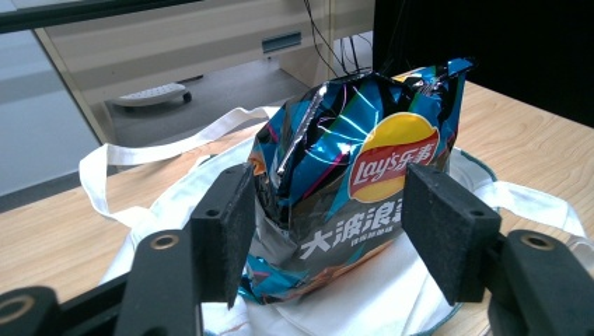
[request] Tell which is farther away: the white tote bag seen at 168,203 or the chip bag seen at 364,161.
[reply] The white tote bag.
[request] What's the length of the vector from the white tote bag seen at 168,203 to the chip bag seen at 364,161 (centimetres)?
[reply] 20.0cm.
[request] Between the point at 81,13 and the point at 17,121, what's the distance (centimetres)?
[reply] 58.5cm.
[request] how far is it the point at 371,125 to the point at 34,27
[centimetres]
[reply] 98.9cm.
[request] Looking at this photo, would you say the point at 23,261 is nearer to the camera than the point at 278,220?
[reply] No.
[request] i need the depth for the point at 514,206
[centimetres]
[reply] 23.2cm.
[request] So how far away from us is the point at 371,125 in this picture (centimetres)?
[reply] 15.3cm.
